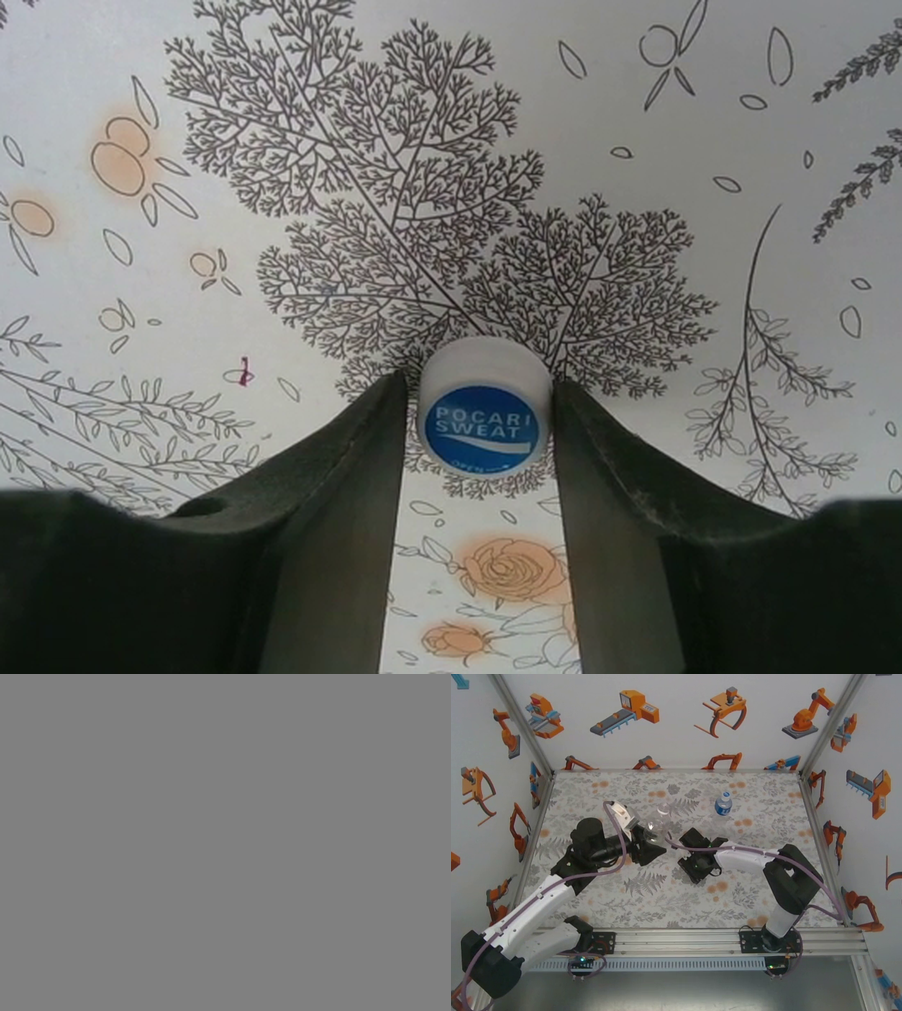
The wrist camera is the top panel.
- sensor-to-bottle cap @ (484, 409) distance: 134 millimeters
